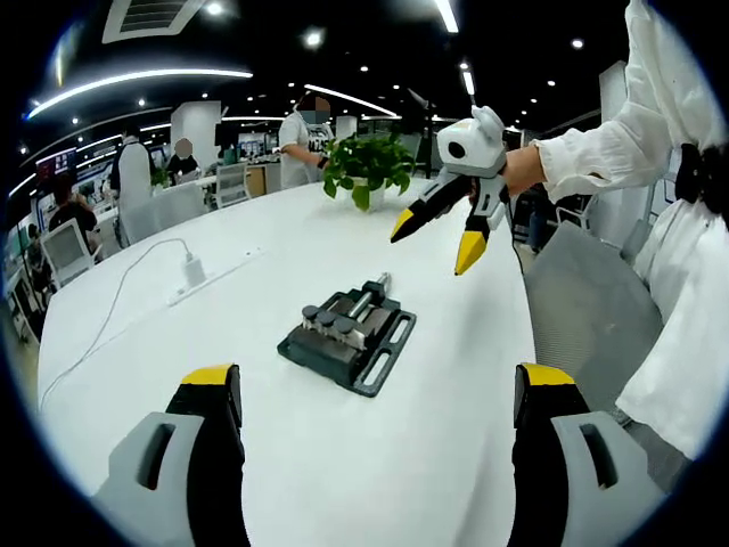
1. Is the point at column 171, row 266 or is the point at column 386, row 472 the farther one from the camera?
Probably the point at column 171, row 266.
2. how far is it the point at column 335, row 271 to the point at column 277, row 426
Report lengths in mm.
It comes to 318 mm.
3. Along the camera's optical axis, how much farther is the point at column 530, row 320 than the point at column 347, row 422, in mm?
The point at column 530, row 320 sits 137 mm further back.
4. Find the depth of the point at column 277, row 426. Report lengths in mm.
Maybe 183 mm.
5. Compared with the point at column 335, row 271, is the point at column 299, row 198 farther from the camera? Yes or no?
yes
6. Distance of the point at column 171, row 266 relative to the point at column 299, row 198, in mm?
It's about 731 mm.
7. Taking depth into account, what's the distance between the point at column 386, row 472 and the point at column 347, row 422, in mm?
I get 65 mm.
